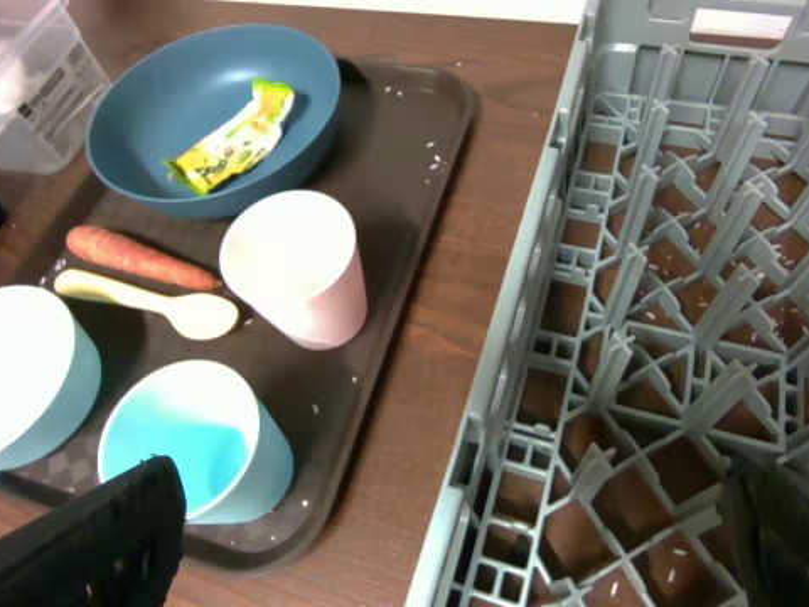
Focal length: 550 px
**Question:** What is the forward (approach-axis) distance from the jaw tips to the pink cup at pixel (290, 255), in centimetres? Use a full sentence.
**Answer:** The approach depth from the fingertips to the pink cup at pixel (290, 255) is about 25.0 cm.

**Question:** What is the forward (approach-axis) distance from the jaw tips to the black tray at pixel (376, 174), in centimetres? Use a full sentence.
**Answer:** The approach depth from the fingertips to the black tray at pixel (376, 174) is about 36.5 cm.

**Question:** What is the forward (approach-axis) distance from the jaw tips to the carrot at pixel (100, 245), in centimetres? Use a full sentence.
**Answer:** The approach depth from the fingertips to the carrot at pixel (100, 245) is about 30.1 cm.

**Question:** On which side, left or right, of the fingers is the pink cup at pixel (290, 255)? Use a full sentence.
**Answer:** The pink cup at pixel (290, 255) is positioned to the gripper's left.

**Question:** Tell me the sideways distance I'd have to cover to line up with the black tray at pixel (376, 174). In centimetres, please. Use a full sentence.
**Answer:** In the left-right direction, the black tray at pixel (376, 174) is displaced from the claw by 5.4 cm left.

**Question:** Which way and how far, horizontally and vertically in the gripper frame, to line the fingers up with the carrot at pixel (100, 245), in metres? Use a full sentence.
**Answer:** It's 0.250 m left and 0.056 m down in the gripper's frame.

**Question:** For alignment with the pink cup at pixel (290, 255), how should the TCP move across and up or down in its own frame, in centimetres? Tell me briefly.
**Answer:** The gripper should go 9.6 cm left and 4.5 cm down.

